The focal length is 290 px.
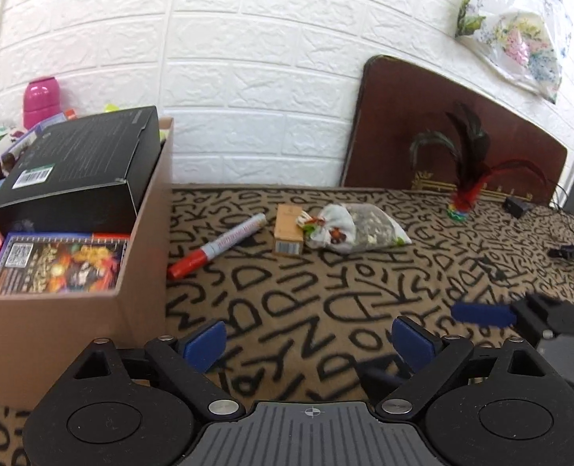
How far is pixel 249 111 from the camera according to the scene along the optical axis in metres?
0.436

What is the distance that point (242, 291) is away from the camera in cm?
26.5

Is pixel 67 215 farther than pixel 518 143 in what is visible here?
No

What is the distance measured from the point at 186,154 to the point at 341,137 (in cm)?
26.7

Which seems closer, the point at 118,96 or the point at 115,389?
the point at 115,389

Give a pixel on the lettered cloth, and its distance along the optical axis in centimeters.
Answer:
(298,307), 25.8 centimeters

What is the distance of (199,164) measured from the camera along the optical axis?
0.461 metres

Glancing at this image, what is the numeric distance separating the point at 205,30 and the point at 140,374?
1.442 feet

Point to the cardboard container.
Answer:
(148, 220)

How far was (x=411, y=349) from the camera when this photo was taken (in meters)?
0.106

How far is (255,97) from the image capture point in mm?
427

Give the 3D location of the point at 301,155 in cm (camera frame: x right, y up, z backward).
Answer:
(2.5, 13.5, -50.2)

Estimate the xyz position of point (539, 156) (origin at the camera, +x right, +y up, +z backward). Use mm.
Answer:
(753, 250, -622)

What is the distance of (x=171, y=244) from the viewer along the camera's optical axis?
0.313 meters

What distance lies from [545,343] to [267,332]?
7.99 inches

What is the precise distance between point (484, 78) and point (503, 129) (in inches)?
5.57

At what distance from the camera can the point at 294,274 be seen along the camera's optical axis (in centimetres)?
29.4

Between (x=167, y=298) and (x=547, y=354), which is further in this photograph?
(x=167, y=298)

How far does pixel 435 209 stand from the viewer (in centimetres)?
49.5
